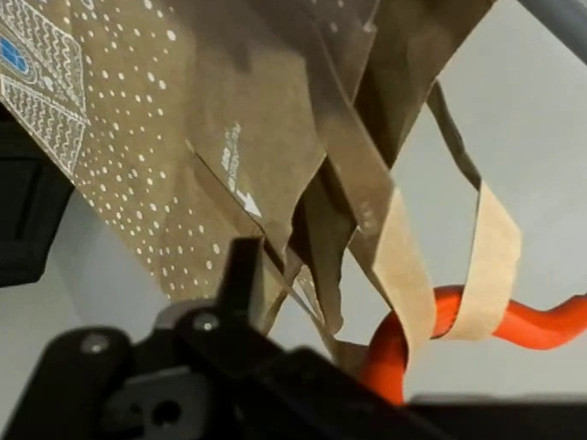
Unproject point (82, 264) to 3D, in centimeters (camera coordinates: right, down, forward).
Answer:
(-44.3, 9.3, 134.0)

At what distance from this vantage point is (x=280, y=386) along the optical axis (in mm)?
91

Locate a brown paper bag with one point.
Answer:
[136, 89]

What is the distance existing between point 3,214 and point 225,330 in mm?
1214

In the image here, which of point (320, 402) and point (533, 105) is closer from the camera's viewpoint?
point (320, 402)

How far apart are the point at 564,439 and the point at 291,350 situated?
0.136 ft

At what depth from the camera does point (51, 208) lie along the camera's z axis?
1.25 m

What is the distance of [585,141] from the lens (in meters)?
0.60

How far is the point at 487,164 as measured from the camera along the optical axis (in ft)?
2.24

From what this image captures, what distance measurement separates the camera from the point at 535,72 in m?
0.62

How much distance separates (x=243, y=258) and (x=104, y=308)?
4.121ft

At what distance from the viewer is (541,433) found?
89 millimetres

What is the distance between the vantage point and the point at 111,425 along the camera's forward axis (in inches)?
4.24

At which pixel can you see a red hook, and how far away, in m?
(541, 323), 0.252 m

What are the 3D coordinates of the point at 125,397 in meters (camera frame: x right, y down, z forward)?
(-0.029, 0.031, 0.110)

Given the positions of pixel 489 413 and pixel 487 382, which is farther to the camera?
pixel 487 382

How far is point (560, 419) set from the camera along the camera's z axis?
0.09m

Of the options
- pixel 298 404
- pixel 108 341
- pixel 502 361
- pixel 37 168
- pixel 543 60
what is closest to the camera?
pixel 298 404

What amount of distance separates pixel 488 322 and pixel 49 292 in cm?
134.4
